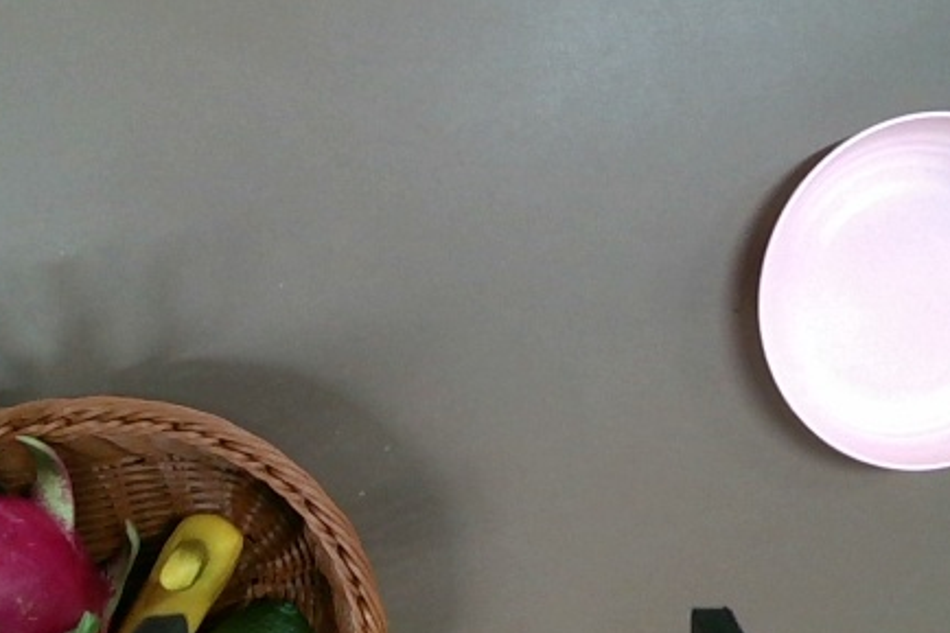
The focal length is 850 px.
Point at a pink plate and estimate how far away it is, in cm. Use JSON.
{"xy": [927, 279], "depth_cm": 47.8}
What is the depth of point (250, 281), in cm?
44.6
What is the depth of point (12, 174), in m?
0.43
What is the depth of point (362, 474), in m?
0.47
